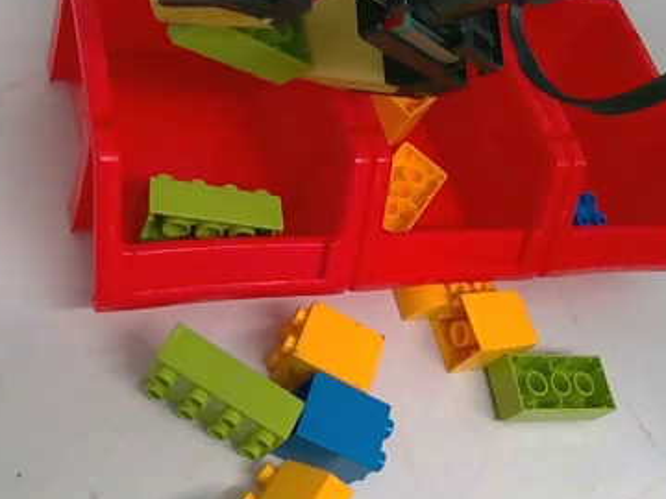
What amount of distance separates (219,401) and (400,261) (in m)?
0.115

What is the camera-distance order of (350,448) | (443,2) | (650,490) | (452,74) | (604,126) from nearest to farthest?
(443,2)
(452,74)
(350,448)
(650,490)
(604,126)

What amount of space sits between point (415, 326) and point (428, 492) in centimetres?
8.8

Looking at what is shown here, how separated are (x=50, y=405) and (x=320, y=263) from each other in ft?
0.433

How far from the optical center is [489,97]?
1.382 feet

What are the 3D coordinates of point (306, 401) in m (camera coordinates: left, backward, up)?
(0.011, -0.304, -0.064)

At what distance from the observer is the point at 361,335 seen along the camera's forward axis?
1.092 feet

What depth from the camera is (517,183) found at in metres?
0.404

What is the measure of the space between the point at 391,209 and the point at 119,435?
187 mm

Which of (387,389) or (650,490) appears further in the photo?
(650,490)

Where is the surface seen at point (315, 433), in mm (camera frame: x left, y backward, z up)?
(7, -299, -76)

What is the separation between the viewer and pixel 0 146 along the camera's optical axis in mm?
338

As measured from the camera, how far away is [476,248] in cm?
37.6

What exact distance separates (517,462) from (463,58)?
0.700 ft

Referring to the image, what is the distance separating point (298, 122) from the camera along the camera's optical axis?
0.365m

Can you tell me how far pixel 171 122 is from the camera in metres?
0.387

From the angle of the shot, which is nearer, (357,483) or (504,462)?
(357,483)

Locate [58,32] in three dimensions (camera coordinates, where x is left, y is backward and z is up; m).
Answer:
(0.130, -0.342, 0.103)

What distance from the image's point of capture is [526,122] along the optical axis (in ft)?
1.308

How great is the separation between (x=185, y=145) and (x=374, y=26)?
0.173 m

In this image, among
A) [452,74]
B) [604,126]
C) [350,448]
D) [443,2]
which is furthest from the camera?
[604,126]

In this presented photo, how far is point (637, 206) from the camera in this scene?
1.577 ft

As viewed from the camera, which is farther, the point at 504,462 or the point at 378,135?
the point at 504,462
